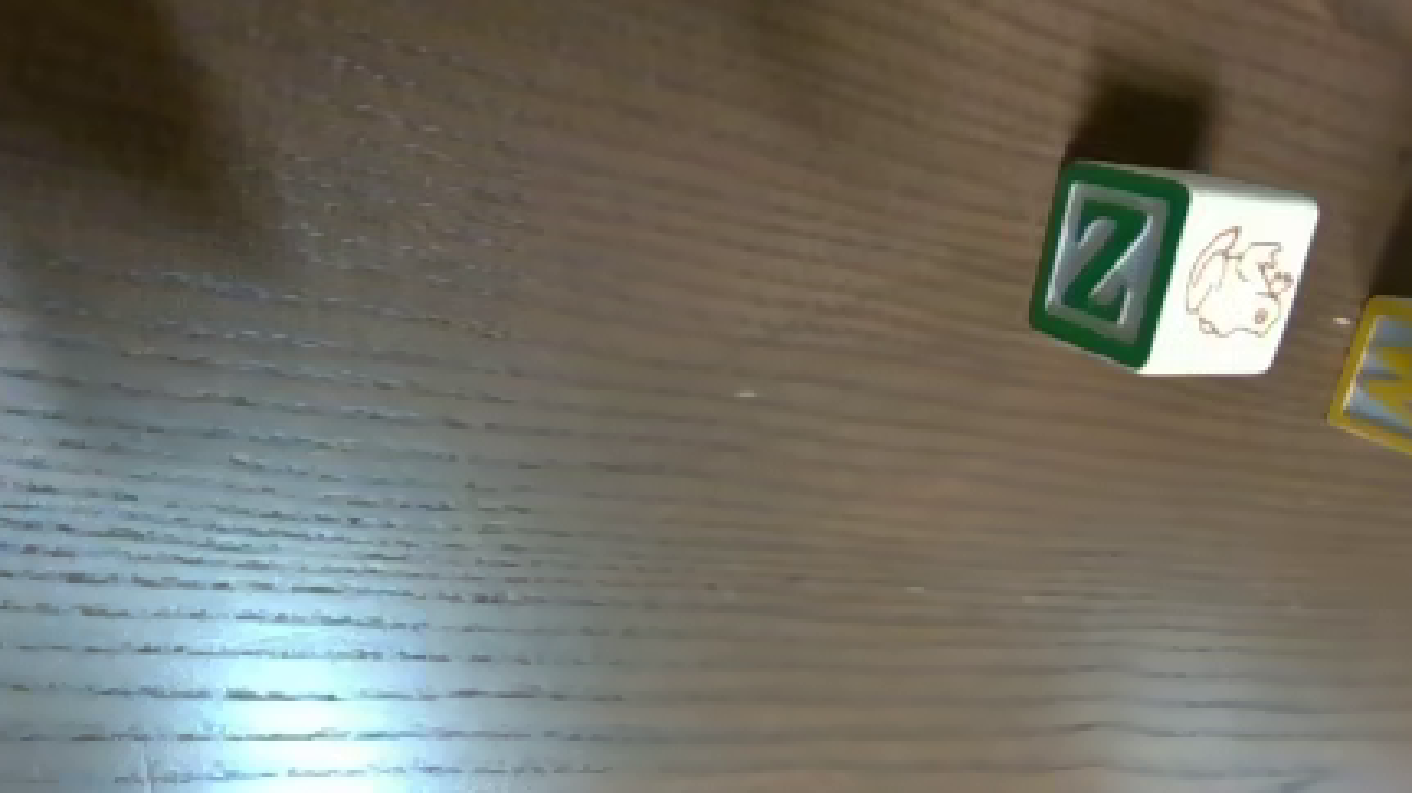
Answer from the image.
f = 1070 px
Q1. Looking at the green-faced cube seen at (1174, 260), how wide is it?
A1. roughly 1.6 in

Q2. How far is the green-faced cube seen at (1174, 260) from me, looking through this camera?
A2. roughly 6.4 in

